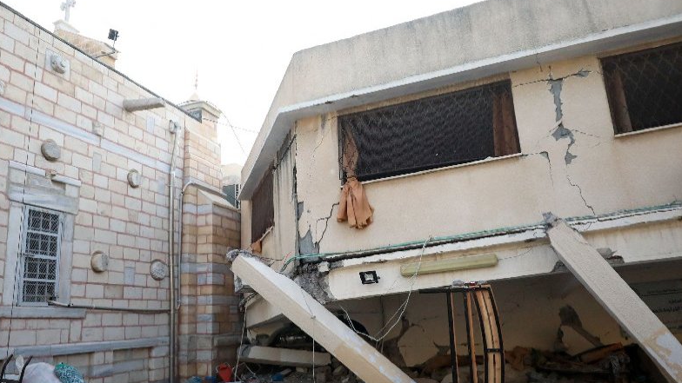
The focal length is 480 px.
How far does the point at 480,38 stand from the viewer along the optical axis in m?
6.57

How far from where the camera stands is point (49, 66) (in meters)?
8.03

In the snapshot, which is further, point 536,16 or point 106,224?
point 106,224

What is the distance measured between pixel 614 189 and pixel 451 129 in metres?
2.14

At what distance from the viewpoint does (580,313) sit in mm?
7264

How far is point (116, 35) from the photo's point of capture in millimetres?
11394

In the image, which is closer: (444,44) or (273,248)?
(444,44)

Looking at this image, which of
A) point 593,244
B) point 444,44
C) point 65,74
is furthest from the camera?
point 65,74

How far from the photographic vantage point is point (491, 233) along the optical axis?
589 cm

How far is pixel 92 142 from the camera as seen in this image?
8.51 meters

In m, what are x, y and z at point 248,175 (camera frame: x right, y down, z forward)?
(-1.98, -0.32, 10.28)

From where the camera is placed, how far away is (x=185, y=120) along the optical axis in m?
10.8

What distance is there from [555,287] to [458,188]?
2440 mm

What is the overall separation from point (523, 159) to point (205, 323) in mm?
6834

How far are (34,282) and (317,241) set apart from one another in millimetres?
4373

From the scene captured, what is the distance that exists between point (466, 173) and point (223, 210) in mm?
6163

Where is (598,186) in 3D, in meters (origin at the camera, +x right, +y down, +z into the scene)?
(3.13, -0.05, 5.93)

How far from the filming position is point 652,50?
6.24 metres

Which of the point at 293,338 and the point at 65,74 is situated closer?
the point at 65,74

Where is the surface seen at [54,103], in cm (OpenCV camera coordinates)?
(-474, -144, 797)

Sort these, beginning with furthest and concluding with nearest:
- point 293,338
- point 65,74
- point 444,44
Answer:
point 293,338 → point 65,74 → point 444,44

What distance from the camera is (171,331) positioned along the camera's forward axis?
924 cm

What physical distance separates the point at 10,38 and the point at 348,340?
6878mm
